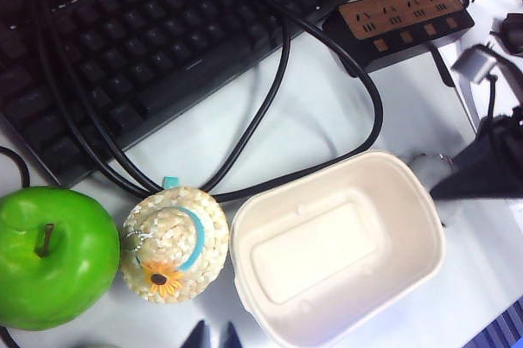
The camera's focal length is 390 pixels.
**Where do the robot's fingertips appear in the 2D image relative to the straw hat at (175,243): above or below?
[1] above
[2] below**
2

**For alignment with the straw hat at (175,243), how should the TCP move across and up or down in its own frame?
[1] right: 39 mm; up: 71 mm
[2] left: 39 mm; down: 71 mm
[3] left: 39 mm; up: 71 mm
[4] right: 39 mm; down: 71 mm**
2

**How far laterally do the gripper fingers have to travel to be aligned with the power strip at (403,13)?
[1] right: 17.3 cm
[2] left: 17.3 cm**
1

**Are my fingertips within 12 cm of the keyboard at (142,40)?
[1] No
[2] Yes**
1

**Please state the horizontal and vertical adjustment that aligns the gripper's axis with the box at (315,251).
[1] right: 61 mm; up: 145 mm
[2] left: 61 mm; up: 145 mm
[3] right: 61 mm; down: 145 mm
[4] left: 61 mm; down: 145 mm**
3

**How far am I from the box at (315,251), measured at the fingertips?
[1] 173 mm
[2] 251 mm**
2

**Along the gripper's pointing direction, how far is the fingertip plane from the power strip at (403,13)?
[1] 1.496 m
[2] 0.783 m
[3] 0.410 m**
3

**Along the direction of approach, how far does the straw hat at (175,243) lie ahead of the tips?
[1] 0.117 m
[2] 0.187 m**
1

